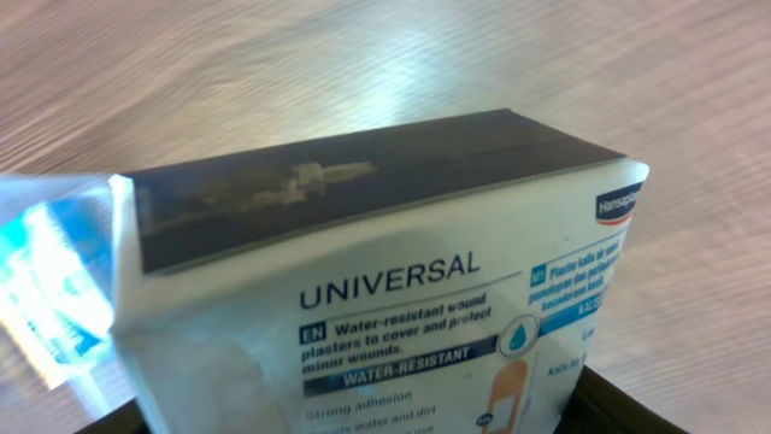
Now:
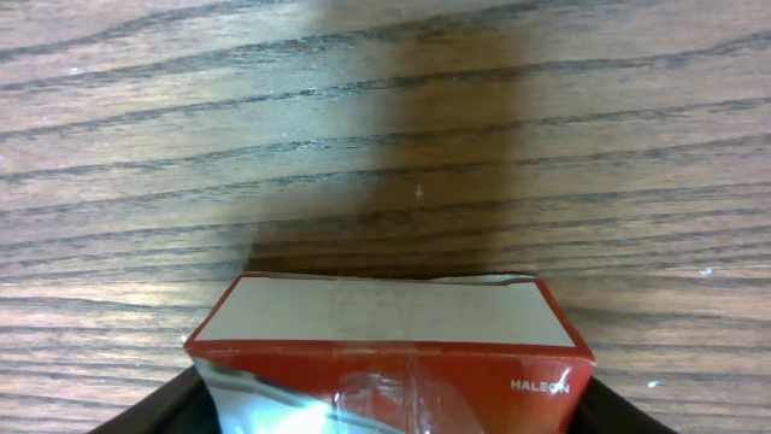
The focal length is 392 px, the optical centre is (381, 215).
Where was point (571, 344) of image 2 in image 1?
moved
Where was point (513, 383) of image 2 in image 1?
moved
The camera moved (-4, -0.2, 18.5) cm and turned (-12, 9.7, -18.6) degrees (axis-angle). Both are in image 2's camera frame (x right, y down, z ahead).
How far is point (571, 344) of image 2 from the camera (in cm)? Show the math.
Match in image 1: it moved, so can't triangulate
Estimated depth ≈ 6.8 cm
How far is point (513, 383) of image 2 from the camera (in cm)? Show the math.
Match in image 1: it moved, so can't triangulate
Estimated depth ≈ 6.6 cm
